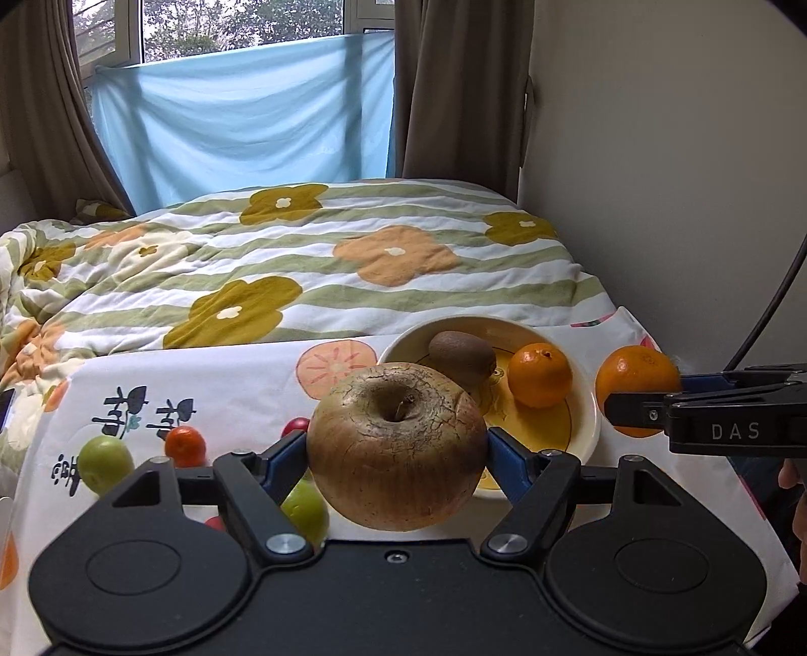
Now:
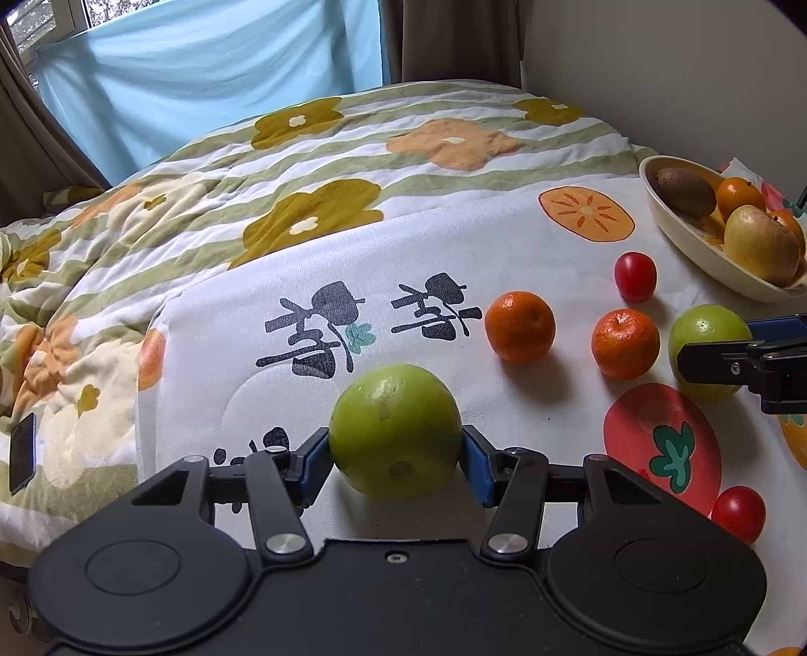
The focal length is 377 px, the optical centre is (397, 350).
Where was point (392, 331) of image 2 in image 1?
[147, 426]
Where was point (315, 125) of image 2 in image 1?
[295, 211]
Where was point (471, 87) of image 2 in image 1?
[454, 192]
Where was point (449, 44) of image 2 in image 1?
[452, 143]
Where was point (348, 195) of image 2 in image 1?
[275, 292]
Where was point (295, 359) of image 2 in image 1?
[106, 423]
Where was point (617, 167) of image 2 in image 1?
[546, 298]
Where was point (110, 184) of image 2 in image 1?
[133, 211]
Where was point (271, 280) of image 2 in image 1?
[122, 372]
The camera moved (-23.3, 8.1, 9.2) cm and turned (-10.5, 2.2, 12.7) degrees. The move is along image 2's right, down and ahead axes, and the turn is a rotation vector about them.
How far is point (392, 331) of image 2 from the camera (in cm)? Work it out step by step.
Match in image 1: (147, 426)
Lens distortion: too large to triangulate
Depth ≈ 21.1 cm
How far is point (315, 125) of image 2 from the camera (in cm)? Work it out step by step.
Match in image 1: (295, 211)
Lens distortion: too large to triangulate
Depth ≈ 85.4 cm
